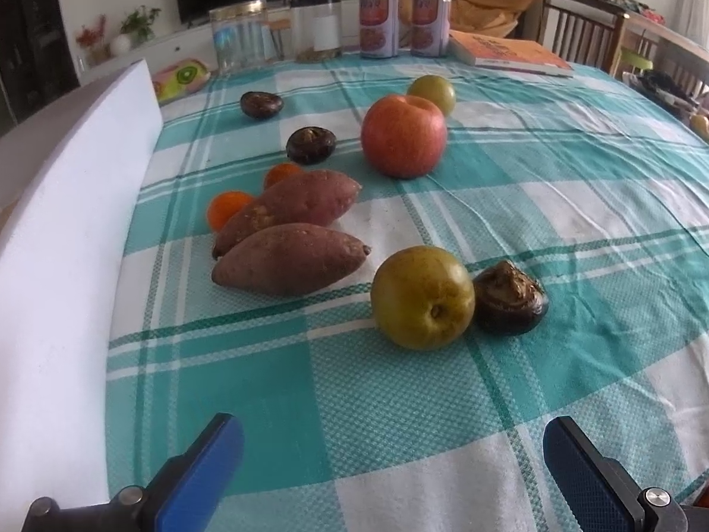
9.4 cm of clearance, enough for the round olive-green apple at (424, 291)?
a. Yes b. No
a. Yes

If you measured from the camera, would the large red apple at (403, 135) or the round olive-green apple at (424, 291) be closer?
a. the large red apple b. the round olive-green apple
b. the round olive-green apple

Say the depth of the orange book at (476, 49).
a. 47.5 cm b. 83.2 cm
a. 47.5 cm

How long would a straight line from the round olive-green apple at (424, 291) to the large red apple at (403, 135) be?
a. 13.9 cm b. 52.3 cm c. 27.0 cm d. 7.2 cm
a. 13.9 cm

